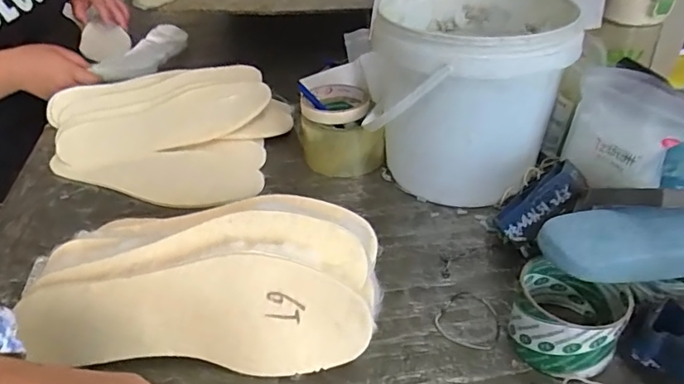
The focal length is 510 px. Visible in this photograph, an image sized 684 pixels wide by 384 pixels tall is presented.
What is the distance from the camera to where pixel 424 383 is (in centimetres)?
39.6

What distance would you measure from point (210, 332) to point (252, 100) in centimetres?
36.8

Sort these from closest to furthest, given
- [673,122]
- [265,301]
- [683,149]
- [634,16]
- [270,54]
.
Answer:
[265,301]
[673,122]
[683,149]
[634,16]
[270,54]

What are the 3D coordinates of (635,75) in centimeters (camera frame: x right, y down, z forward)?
(27.3, -10.8, 47.0)

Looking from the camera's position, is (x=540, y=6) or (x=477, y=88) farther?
(x=540, y=6)

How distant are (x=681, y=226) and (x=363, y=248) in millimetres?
256

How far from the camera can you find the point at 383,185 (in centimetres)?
61.0

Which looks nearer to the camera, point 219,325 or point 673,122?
point 219,325

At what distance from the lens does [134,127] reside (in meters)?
0.680

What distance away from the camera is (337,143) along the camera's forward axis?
628 mm

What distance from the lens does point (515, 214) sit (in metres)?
0.487

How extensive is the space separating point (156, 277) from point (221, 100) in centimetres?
35.7

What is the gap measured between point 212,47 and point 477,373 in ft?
3.007

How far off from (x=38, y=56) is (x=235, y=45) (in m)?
0.401

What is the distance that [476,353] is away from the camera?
416mm

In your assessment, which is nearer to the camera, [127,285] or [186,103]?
[127,285]

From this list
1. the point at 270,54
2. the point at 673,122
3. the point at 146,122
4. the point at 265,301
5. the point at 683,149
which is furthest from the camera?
the point at 270,54

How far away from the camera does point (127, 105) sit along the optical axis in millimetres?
703

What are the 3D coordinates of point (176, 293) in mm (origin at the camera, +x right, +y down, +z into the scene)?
(-129, 79, 394)

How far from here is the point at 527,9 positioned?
22.35 inches

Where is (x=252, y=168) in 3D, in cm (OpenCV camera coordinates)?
(-11.3, -3.0, 63.3)

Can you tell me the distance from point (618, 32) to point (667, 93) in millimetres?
151

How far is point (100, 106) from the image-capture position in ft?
2.309
